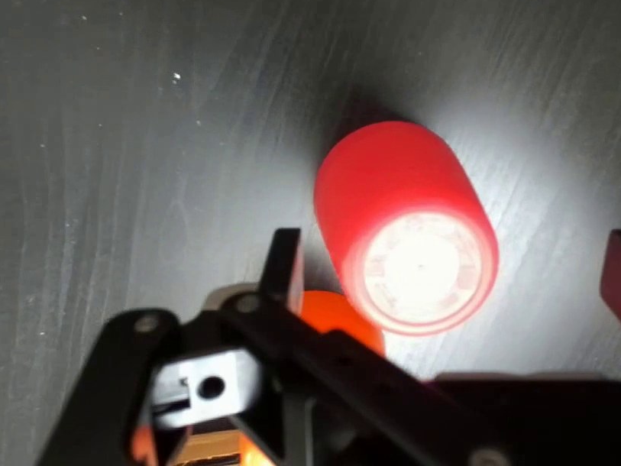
- In the real world, how wide is the pink cup?
Options: 6 cm | 3 cm
- 6 cm
- Ranking the black table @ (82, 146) and the pink cup by distance from the camera, which comes out farther?
Options: the pink cup | the black table
- the black table
- The pink cup @ (399, 176) and the black table: distance?
Options: 15 cm | 7 cm | 31 cm
- 15 cm
